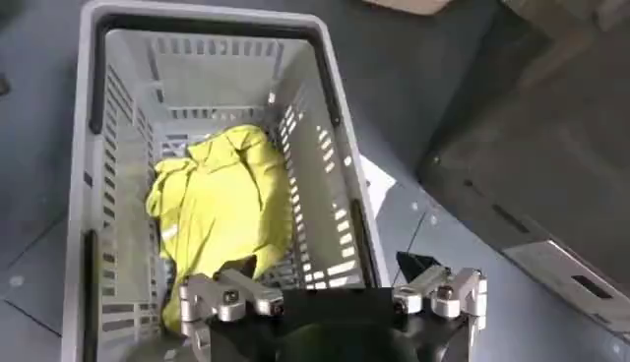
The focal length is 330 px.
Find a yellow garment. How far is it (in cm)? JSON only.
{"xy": [218, 200], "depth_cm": 52.2}
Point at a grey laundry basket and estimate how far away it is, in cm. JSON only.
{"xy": [191, 71], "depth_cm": 49.7}
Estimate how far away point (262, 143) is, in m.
0.59
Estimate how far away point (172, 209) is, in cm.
51.0
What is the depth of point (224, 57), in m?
0.48
